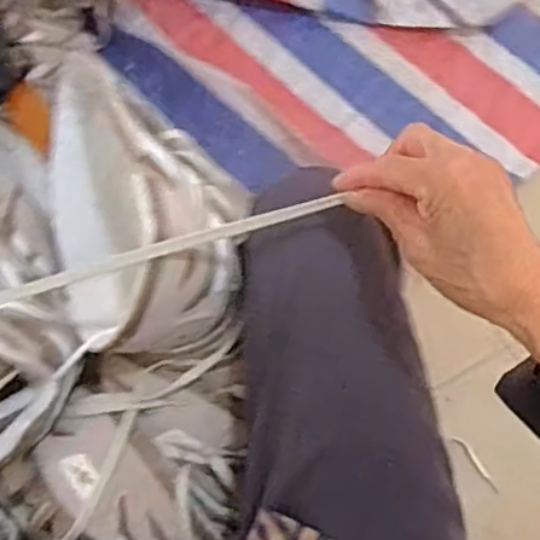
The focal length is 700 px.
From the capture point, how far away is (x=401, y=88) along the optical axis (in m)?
1.001

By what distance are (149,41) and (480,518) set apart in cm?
78.1

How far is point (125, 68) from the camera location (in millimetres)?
1039

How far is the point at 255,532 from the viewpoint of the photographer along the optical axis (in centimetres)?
45.7

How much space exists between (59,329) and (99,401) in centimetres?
6.2

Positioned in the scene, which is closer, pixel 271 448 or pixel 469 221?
pixel 469 221

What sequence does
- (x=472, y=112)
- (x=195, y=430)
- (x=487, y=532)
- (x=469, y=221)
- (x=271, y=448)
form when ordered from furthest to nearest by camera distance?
(x=472, y=112) → (x=487, y=532) → (x=195, y=430) → (x=271, y=448) → (x=469, y=221)

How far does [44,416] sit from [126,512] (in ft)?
0.295

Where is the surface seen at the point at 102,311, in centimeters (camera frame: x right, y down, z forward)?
(-12.7, 3.2, 54.6)

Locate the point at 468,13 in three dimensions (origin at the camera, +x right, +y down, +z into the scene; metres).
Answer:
(0.297, -0.381, 1.034)

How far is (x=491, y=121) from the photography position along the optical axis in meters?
0.990

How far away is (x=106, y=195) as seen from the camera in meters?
0.566

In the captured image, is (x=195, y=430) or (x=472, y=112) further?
(x=472, y=112)

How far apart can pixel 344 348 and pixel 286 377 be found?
0.041 metres

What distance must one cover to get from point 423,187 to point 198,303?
0.179 metres

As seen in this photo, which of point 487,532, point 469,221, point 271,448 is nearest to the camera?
point 469,221

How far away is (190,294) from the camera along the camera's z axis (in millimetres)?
457

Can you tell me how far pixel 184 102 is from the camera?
101.8 centimetres

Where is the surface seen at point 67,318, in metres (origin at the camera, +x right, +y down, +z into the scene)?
(-0.149, 0.036, 0.531)

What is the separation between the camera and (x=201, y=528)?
499 mm

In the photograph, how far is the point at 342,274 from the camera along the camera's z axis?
1.451ft

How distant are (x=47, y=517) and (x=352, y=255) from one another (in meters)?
0.270
